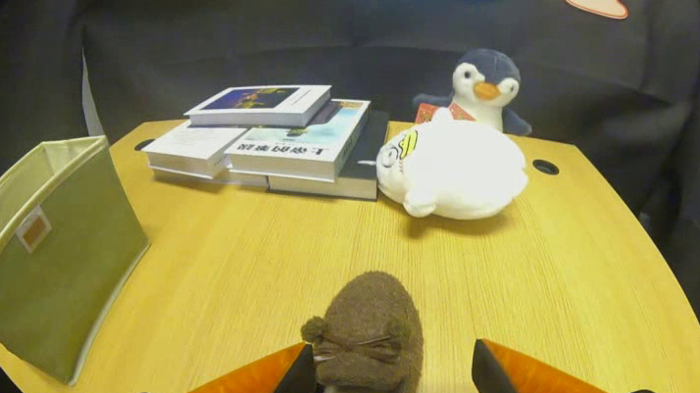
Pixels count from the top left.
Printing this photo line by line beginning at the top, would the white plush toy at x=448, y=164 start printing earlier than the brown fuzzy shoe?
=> yes
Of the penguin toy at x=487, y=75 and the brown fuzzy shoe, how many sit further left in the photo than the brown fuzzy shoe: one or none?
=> none
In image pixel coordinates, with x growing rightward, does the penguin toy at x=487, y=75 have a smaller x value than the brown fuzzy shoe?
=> no
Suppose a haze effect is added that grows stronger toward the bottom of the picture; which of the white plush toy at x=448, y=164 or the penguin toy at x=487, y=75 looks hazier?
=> the white plush toy
